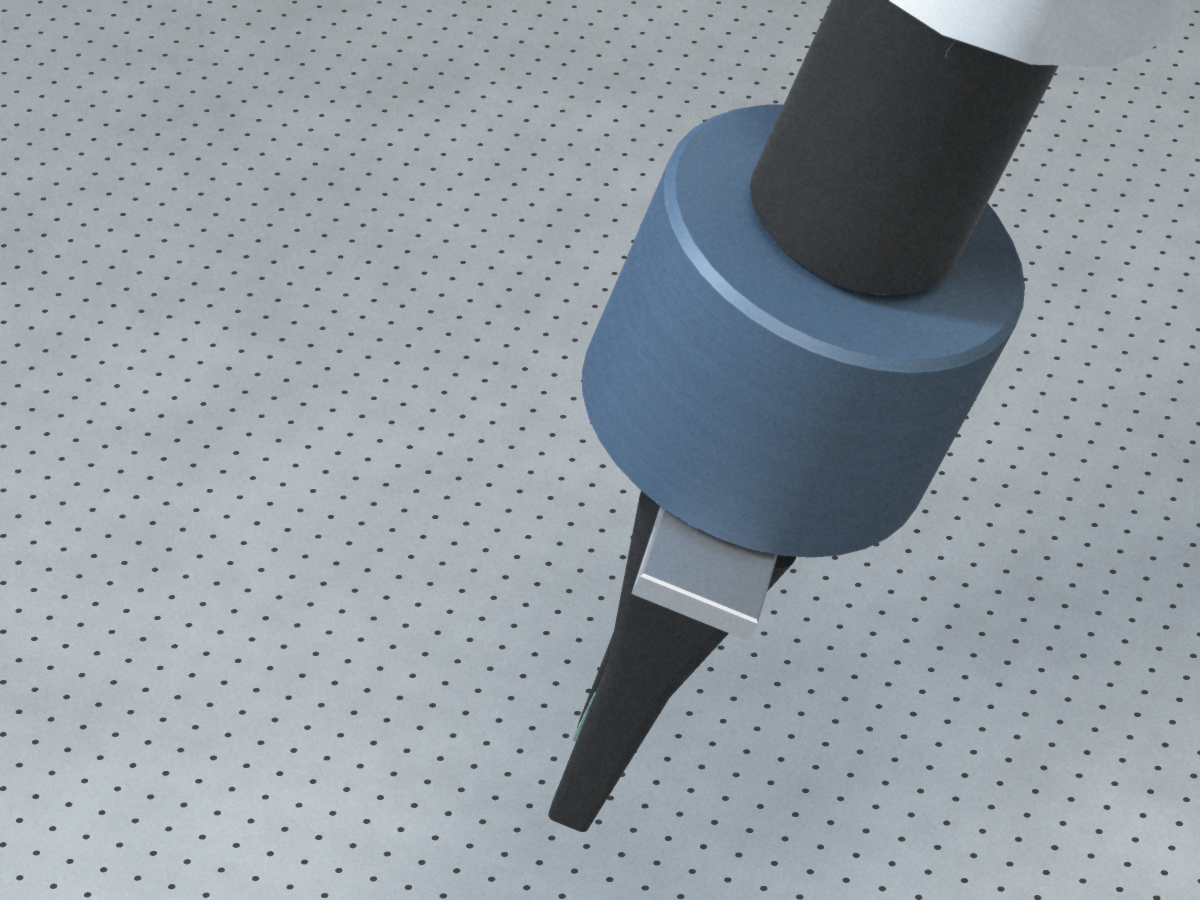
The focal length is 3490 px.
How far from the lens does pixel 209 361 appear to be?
1.498 meters

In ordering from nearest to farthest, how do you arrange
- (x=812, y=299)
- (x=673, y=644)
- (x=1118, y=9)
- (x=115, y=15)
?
(x=1118, y=9), (x=812, y=299), (x=673, y=644), (x=115, y=15)

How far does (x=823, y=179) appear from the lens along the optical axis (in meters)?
0.620

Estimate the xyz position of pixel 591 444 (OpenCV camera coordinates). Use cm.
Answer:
(-0.4, -0.2, 145.0)

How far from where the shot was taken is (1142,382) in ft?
4.866

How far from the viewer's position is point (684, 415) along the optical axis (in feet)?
2.112

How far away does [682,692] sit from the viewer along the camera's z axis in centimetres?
132.7

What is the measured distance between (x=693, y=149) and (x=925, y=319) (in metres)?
0.055

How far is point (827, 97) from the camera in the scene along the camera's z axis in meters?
0.613

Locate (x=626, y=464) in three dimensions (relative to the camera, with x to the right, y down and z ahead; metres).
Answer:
(0.005, 0.003, 0.659)

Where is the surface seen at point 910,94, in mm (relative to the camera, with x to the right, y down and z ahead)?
(54, -61, 601)

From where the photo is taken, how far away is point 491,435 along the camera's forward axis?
145.5cm

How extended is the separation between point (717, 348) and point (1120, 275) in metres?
0.940

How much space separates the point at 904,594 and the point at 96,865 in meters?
0.337

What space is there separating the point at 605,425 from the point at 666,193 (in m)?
0.049

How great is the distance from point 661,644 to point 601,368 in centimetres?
6.3

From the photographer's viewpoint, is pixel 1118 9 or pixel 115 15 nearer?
pixel 1118 9

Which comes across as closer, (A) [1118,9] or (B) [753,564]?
(A) [1118,9]

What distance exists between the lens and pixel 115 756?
1300 mm

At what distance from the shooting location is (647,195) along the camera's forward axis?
5.245 ft

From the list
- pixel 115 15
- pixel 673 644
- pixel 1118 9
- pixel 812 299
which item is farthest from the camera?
pixel 115 15

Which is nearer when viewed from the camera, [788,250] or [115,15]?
[788,250]

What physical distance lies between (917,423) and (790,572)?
0.745 meters
